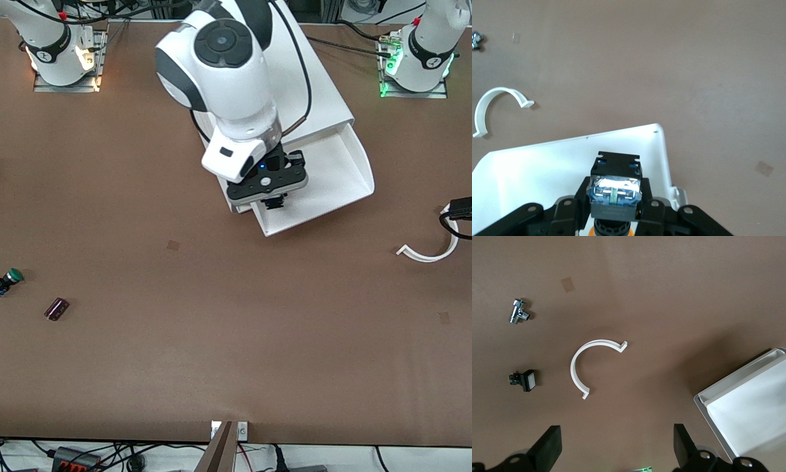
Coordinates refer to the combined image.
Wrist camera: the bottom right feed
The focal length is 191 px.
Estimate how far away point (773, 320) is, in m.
0.499
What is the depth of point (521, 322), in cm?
45.7
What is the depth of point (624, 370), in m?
0.523
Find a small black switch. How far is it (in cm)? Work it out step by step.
Location: (523, 380)
Edges: (510, 383), (535, 380)
Apparent size = sqrt((535 - 510)^2 + (383 - 380)^2) = 25 px
Physical size ≈ 6.5 cm
Distance = focal length * physical size / apparent size = 191 * 6.5 / 25 = 49.7 cm
